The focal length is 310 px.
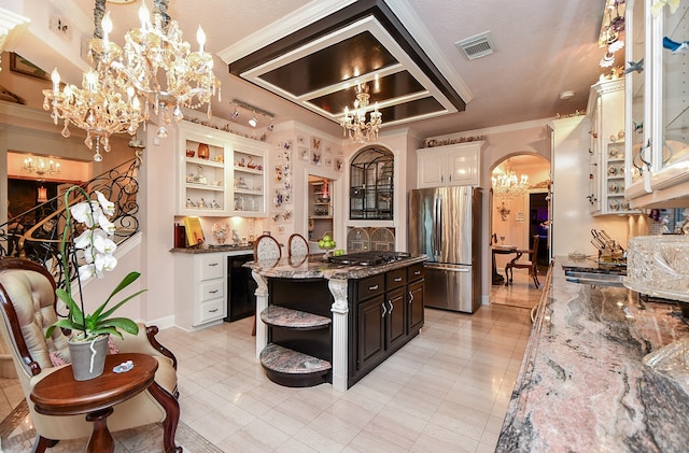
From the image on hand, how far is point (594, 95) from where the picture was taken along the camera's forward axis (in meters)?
3.01

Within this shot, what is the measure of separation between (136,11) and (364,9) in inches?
67.8

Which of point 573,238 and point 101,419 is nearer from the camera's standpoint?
point 101,419

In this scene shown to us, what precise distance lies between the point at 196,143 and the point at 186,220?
3.57ft

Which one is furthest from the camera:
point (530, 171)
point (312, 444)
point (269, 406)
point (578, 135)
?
point (530, 171)

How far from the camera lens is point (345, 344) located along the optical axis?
2.44 m

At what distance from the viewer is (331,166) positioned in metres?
5.51

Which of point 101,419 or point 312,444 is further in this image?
point 312,444

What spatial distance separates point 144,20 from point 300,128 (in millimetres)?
3110

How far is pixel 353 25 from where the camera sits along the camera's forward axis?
2.22 metres

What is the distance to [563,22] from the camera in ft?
7.74

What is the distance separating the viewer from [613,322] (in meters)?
1.24

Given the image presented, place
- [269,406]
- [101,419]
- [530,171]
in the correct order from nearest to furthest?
[101,419] → [269,406] → [530,171]

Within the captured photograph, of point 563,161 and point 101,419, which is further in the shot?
point 563,161

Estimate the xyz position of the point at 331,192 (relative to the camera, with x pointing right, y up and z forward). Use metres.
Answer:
(-0.25, 0.65, 5.81)

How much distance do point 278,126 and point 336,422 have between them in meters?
4.20

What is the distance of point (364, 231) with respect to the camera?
5641mm

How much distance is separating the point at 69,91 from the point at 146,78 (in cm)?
101

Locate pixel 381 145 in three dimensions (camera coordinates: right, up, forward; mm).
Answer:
(646, 1403, 5344)

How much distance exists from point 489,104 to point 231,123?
375 centimetres

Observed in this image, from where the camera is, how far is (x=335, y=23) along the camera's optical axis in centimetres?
223

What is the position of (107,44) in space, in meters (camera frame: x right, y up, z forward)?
(-1.45, 1.11, 1.87)

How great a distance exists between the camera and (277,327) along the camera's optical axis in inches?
103
